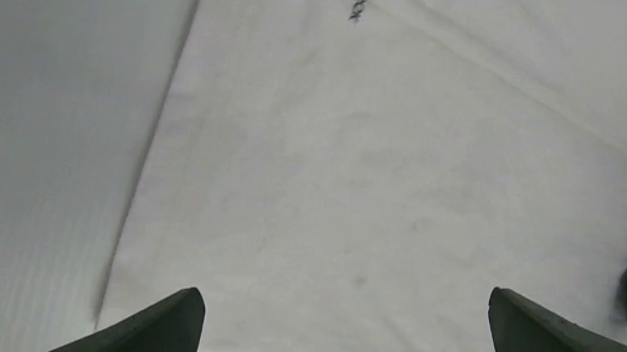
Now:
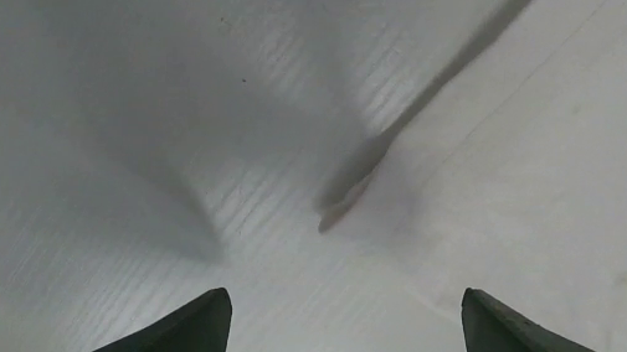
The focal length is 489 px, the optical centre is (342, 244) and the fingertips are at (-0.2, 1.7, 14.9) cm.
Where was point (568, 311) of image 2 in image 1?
[333, 318]
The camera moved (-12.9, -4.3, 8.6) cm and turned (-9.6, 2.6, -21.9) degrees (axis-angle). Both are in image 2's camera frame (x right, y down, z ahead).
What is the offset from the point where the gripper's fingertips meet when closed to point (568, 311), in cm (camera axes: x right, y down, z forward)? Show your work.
Same point in image 1: (333, 318)
Lens distortion: small
Without the rotation = (333, 318) rotated by (9.6, -2.6, 21.9) degrees = (300, 225)
Disparity in x = 300 - 568 = -268 px
Pixels from centre = 300 - 342 = -42 px
Depth = (focal length * move right - pixels from centre * move ahead) / disparity = (489 * (-12.9) - (-42) * 8.6) / (-268) = (-6308.1 - (-361.2)) / (-268) = -5946.9 / (-268) = 22.2 cm
Right of the camera ≈ 10.4 cm
Down from the camera ≈ 3.1 cm
From the fingertips = (right, down, depth) - fingertips = (10.4, 3.1, 22.2) - (-0.2, 1.7, 14.9) = (10.6, 1.4, 7.3) cm
Between the fingers? no
